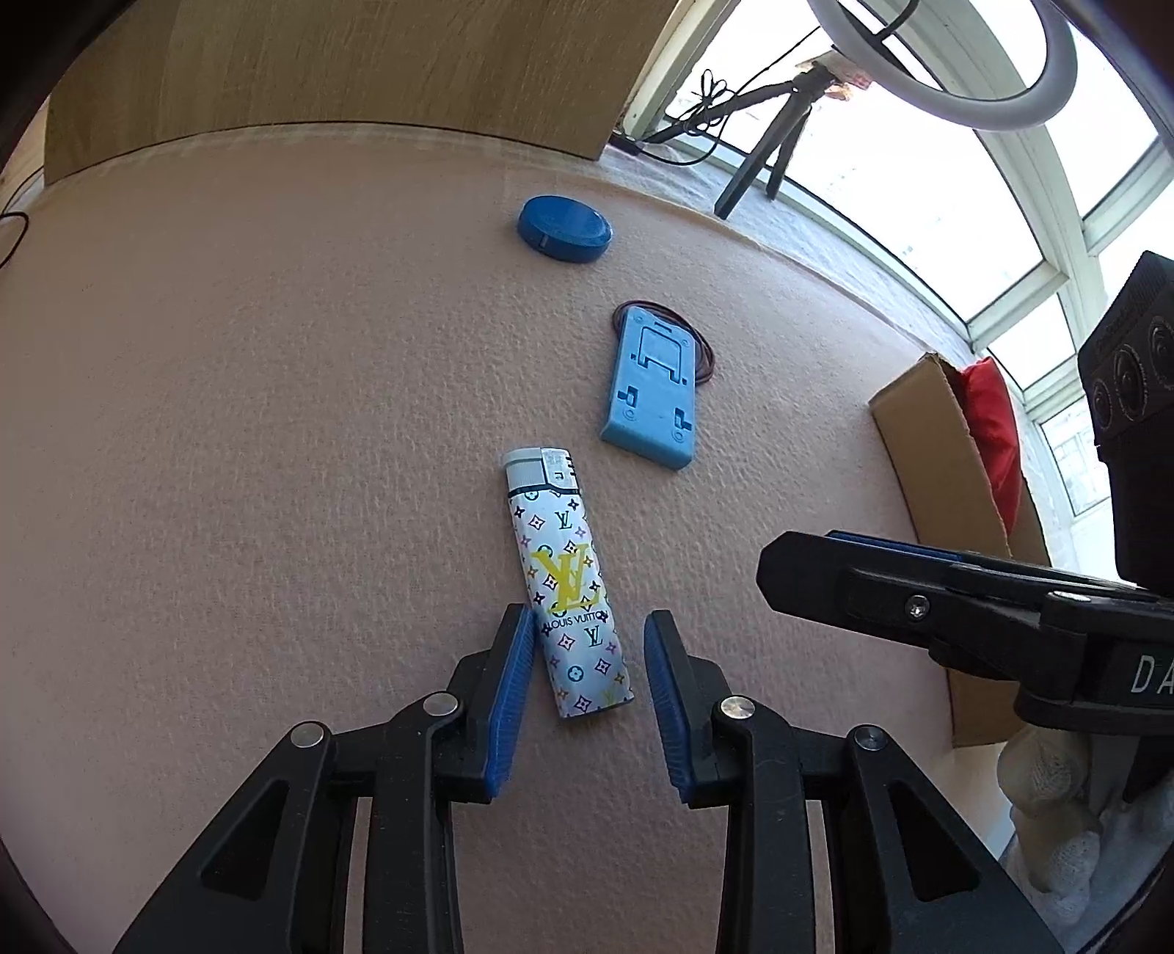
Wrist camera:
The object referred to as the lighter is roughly 7.9 cm long.
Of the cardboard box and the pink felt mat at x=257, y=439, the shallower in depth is the pink felt mat.
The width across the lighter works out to 2.2 cm.
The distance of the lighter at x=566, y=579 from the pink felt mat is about 10.6 cm.
